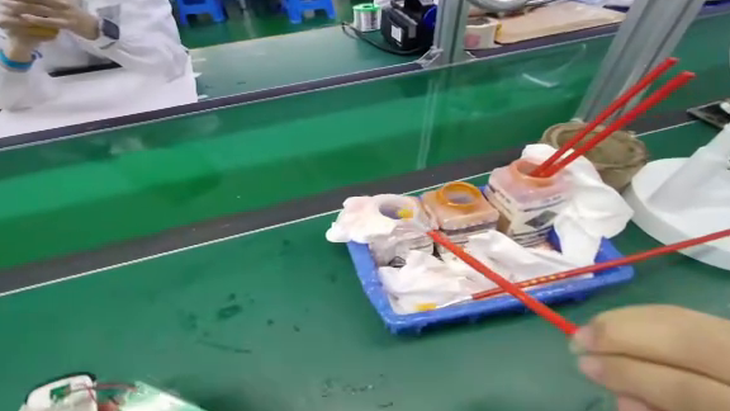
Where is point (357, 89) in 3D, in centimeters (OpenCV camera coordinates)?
(-1.9, -36.8, 89.8)

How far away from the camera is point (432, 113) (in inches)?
35.01

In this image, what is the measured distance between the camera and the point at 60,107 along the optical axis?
2.200 ft

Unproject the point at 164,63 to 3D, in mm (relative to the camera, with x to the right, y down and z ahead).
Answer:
(-387, -357, 666)

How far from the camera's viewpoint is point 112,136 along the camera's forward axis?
0.792 m

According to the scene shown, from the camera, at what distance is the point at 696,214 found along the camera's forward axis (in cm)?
42.1

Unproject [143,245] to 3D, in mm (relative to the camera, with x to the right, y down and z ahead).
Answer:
(-253, 59, 448)

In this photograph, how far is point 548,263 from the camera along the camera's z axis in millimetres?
373

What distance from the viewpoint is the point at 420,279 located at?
370mm

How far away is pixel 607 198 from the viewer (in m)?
0.366

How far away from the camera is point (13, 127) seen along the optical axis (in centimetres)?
61.5

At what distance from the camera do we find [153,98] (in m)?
0.655
